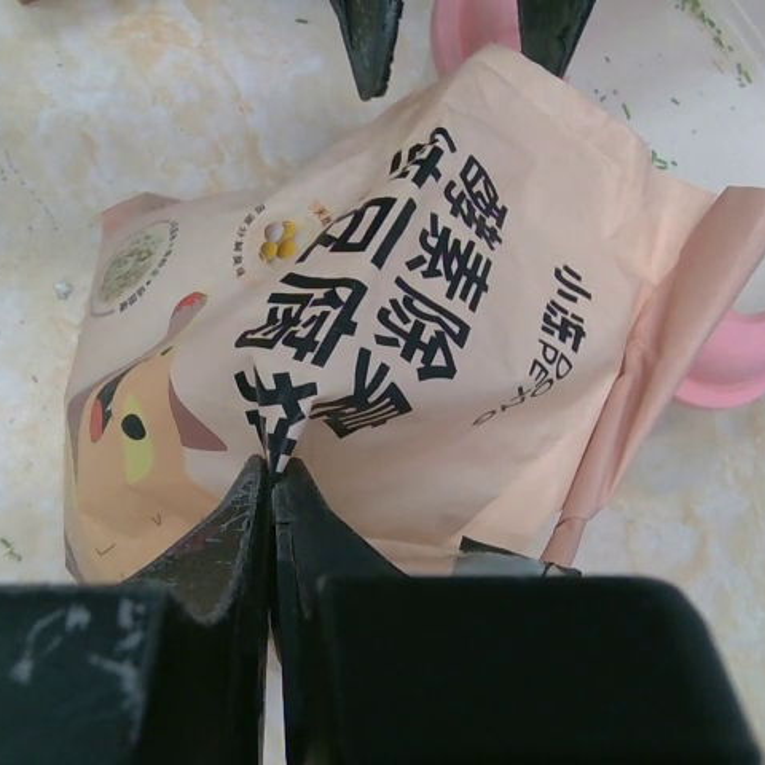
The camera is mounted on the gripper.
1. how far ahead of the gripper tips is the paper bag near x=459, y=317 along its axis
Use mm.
Approximately 31 mm
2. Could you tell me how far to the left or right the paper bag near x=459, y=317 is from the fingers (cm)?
Right by 4.4 cm
